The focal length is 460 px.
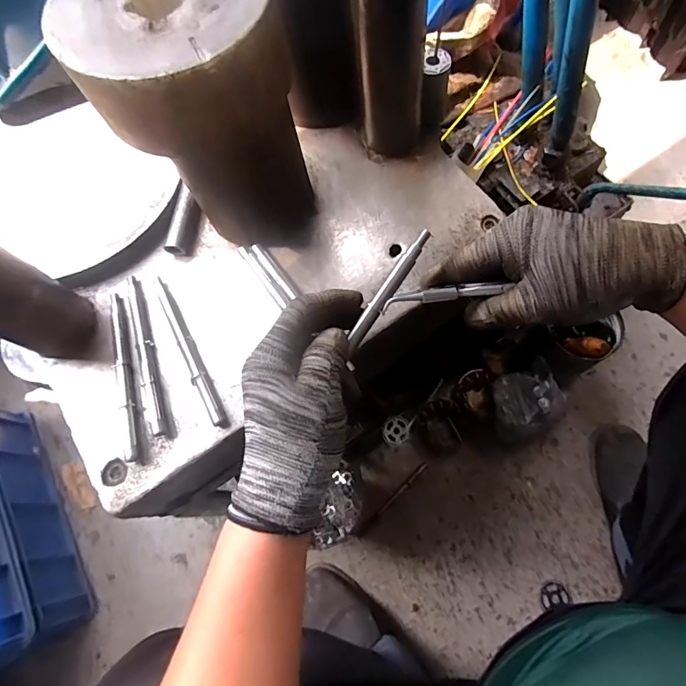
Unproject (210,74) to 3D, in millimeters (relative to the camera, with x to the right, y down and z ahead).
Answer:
(-81, -165, 274)

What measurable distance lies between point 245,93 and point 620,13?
4.312 feet

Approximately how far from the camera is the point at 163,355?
453 millimetres

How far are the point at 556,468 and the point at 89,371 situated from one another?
28.13 inches

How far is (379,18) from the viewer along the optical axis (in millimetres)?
356

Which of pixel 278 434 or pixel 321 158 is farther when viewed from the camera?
pixel 321 158

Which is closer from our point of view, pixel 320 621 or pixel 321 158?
pixel 321 158

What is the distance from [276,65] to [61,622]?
0.81 metres

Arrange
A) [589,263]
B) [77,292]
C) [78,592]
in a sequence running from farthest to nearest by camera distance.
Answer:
[78,592]
[77,292]
[589,263]

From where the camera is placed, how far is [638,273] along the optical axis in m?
0.27

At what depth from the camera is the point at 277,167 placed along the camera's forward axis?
0.38 m

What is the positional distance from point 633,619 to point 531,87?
0.54 m

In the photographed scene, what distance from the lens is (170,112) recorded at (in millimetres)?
289

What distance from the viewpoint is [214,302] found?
463mm

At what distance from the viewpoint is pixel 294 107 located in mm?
506

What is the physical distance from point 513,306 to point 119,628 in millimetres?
819

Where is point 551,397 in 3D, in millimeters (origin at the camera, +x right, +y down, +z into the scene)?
(347, 89, 746)

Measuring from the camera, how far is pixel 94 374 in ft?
1.49

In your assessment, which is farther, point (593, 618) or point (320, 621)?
point (320, 621)

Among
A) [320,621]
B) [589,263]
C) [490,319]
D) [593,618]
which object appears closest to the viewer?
[589,263]

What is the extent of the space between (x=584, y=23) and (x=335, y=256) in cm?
32.8

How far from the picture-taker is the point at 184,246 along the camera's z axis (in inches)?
18.85

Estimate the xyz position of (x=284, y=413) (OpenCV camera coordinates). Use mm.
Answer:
(-34, 41, 284)
